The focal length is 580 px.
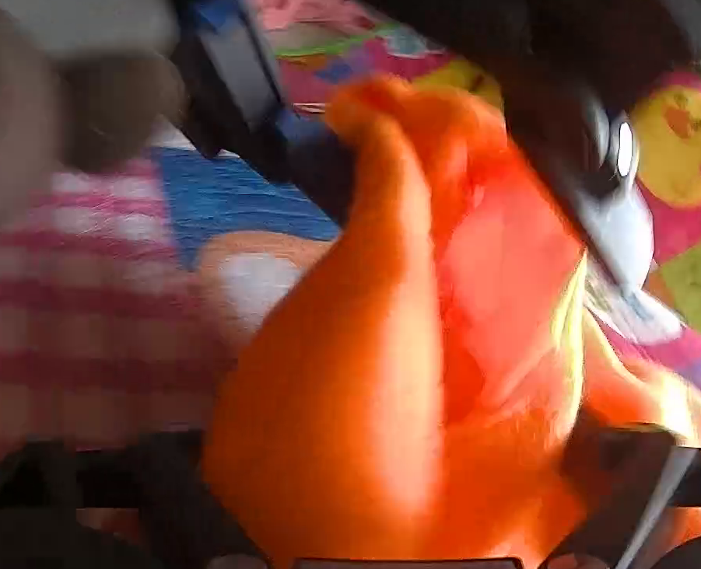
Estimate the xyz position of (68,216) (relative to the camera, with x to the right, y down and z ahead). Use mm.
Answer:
(-118, -27, 221)

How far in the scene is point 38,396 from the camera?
0.506 feet

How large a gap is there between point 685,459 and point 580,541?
32mm

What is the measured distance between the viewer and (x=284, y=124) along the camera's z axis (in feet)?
0.481

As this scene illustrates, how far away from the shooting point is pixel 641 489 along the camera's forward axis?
0.241ft

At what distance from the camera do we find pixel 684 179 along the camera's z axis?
53.0 centimetres

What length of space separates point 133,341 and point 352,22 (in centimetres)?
97.3

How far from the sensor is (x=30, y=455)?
3.10 inches

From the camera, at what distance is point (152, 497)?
7.4cm

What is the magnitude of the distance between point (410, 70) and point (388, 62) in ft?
0.117

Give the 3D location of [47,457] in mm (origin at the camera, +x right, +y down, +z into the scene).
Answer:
(-48, 27, 79)

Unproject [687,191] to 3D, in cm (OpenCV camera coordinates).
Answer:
(35.2, -9.6, 53.1)

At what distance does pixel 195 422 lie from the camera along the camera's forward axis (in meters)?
0.176

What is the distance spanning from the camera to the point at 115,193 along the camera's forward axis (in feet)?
0.814

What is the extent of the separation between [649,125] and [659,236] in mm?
121

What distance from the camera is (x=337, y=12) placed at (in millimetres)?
985

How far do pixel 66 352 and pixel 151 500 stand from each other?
0.118 meters
